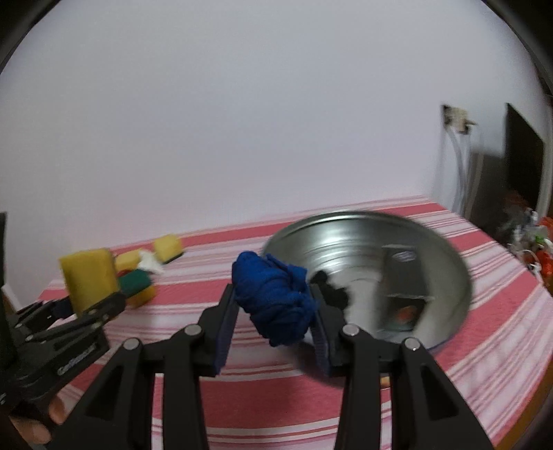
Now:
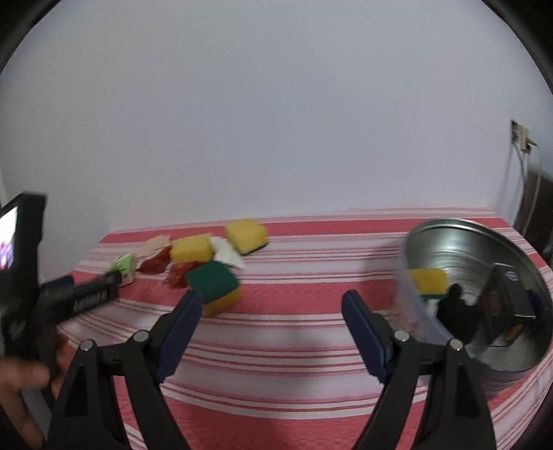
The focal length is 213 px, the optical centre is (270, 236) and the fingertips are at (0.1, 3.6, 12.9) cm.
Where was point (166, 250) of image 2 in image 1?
[109, 263]
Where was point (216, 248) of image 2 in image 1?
[141, 259]
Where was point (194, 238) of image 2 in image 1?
[129, 253]
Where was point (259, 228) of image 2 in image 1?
[176, 240]
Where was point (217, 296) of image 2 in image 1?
[133, 293]
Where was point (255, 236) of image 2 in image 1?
[172, 246]
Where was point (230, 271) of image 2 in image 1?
[148, 276]
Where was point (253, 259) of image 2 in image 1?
[170, 266]
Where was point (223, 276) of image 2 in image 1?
[140, 279]
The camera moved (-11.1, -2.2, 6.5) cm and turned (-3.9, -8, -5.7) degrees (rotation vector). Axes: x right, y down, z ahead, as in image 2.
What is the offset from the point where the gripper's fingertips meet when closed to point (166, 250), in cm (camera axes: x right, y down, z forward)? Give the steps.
In image 1: (109, 263)
Lens distortion: too large to triangulate
Estimated depth ~ 33.1 cm
Right of the camera ~ -17.5 cm
Down from the camera ~ 2.3 cm
From the fingertips = (right, down, depth) - fingertips = (-17.5, 2.3, 33.1) - (0.1, 3.6, 12.9) = (-17.6, -1.3, 20.2) cm
If I closed now, would that point be between the fingertips? no
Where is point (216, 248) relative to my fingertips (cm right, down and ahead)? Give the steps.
In image 1: (141, 259)
Lens distortion: too large to triangulate
Estimated depth ~ 30.9 cm
Right of the camera = (x - centre x) * depth / focal length = (216 - 270) * 30.9 / 213 = -7.8 cm
Down from the camera = (y - centre y) * depth / focal length = (248 - 236) * 30.9 / 213 = 1.7 cm
From the fingertips = (right, down, depth) - fingertips = (-7.8, 1.7, 30.9) - (0.1, 3.6, 12.9) = (-7.9, -1.9, 18.0) cm
If I closed now, would that point be between the fingertips? no
